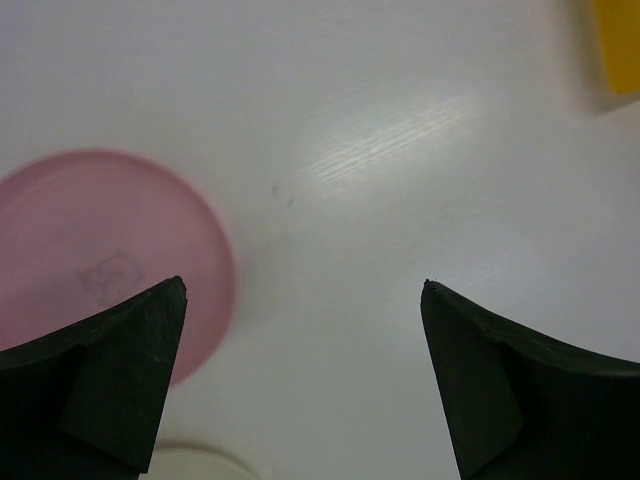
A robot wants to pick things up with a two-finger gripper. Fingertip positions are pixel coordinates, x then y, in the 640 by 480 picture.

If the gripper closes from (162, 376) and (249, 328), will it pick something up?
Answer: Yes

